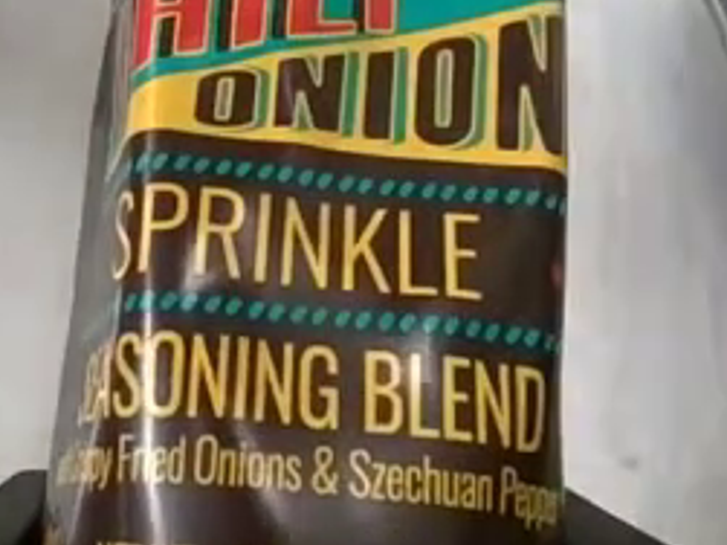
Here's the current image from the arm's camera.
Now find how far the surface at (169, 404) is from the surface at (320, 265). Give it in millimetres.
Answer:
17 millimetres
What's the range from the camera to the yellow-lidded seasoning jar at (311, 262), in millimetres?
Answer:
78 millimetres
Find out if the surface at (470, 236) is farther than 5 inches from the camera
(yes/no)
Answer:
no
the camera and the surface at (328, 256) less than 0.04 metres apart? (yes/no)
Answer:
no
